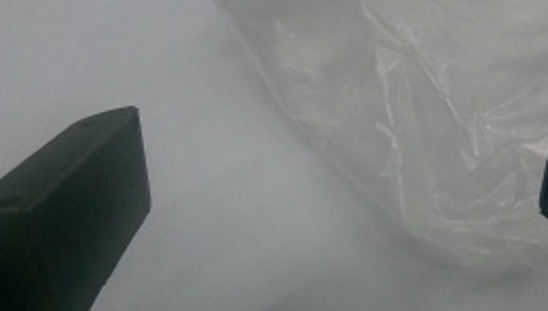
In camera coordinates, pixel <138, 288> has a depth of 0.132 m.
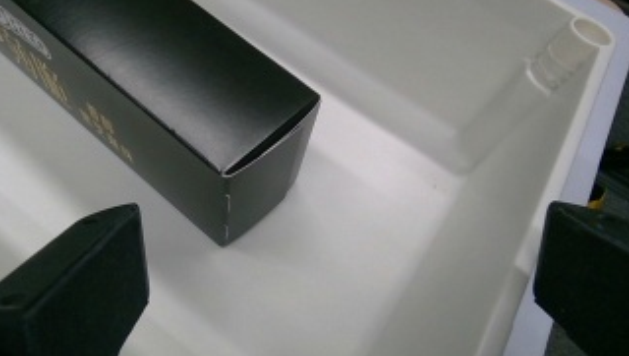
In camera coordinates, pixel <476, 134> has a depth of 0.221 m.
